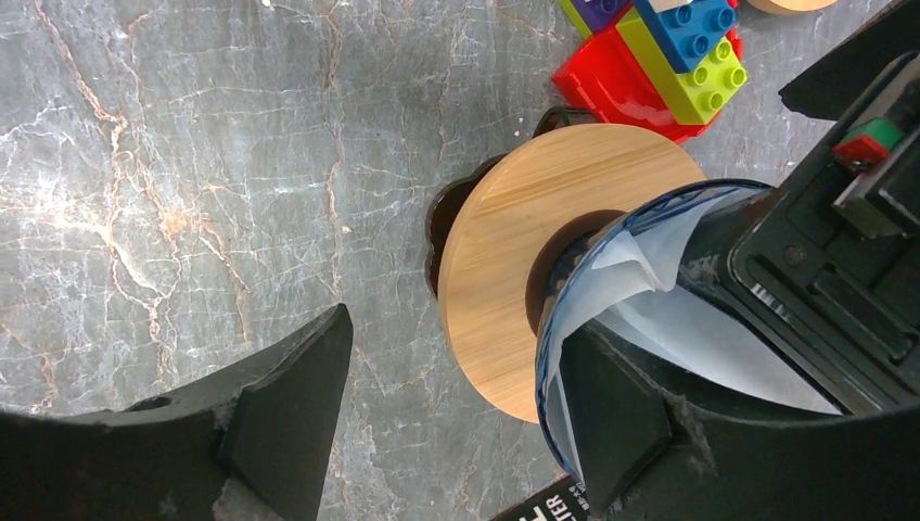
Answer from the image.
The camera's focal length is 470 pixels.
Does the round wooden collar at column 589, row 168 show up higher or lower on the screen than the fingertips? Higher.
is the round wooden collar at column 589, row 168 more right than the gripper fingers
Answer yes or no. yes
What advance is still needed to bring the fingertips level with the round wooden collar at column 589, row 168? 1.6in forward.
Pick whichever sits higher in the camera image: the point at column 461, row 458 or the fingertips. The fingertips.
